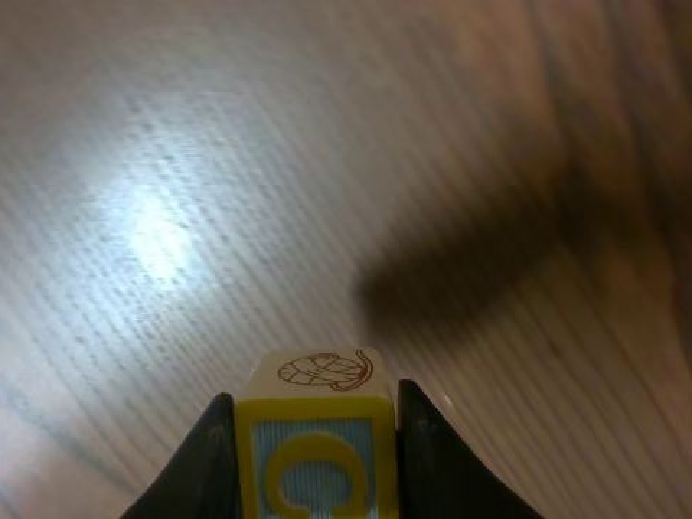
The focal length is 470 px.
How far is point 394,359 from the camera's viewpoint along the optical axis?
0.150 m

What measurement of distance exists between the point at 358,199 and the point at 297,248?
0.024 meters

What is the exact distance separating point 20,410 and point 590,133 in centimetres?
21.9

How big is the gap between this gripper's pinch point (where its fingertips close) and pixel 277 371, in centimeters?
1.2

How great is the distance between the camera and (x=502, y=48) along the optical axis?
11.8 cm

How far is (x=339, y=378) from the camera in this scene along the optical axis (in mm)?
93

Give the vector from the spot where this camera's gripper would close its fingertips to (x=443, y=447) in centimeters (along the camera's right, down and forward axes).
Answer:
(2.3, -0.7, -2.5)

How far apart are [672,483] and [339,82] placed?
15.9 cm

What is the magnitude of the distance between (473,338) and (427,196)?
1.81 inches

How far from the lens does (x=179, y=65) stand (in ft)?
0.411

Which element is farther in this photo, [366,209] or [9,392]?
[9,392]

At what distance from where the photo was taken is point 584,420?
151mm

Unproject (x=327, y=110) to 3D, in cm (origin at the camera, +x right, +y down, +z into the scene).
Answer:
(-0.5, -4.0, 12.6)

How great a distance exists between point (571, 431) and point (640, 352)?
0.033 meters

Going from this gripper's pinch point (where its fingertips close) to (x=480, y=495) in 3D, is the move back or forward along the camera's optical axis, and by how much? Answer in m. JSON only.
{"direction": "back", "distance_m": 0.037}

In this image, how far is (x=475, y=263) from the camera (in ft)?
0.449

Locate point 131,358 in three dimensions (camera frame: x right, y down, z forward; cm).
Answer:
(-7.7, 3.5, 16.1)

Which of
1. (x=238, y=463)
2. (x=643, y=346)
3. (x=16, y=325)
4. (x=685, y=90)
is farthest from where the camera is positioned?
(x=16, y=325)

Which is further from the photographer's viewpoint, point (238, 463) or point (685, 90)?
point (685, 90)

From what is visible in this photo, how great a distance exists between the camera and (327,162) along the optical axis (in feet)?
0.429

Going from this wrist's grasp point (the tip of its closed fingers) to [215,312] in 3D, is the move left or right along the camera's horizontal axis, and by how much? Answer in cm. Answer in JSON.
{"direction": "left", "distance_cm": 3.4}

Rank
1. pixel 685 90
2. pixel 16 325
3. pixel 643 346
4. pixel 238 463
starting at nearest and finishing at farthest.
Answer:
1. pixel 238 463
2. pixel 685 90
3. pixel 643 346
4. pixel 16 325

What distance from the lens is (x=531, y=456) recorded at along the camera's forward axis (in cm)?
15.7

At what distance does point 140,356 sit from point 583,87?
0.157 m

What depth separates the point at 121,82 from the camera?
128mm

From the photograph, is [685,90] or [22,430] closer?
[685,90]

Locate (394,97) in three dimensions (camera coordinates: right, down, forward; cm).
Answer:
(1.2, -4.2, 12.4)
